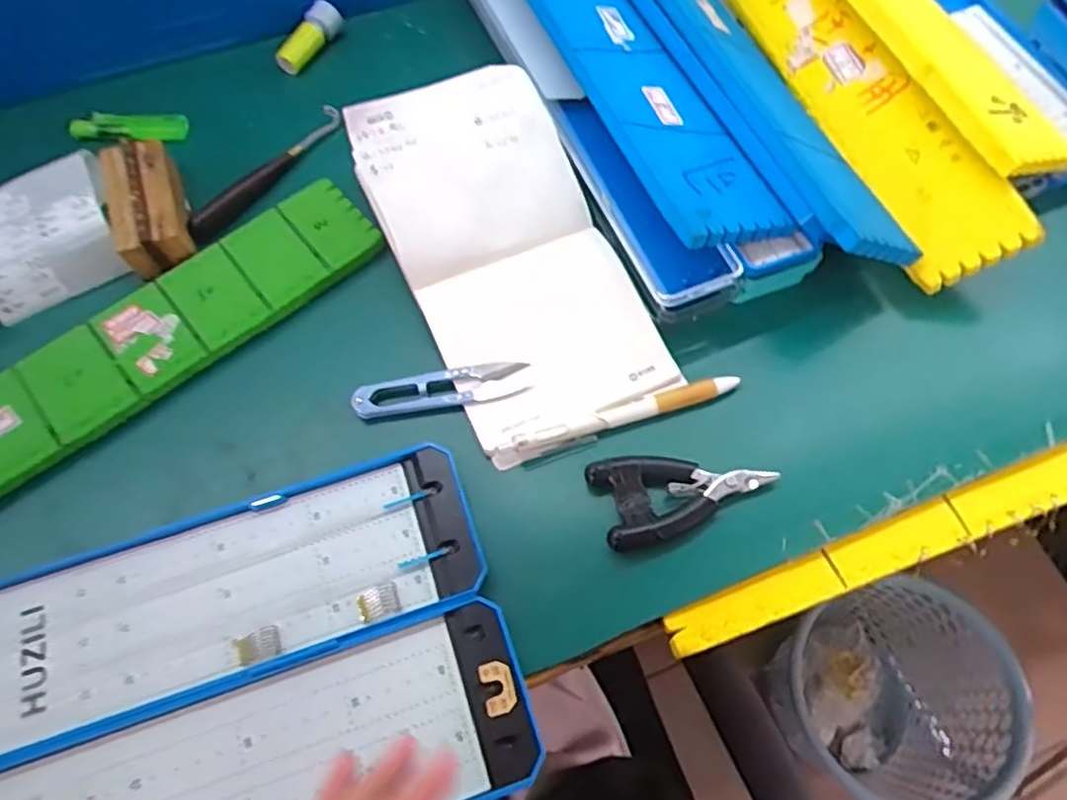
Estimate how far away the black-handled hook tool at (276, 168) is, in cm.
46.3
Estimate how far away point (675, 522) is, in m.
0.358
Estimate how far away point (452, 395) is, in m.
0.394
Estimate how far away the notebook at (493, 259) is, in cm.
40.7
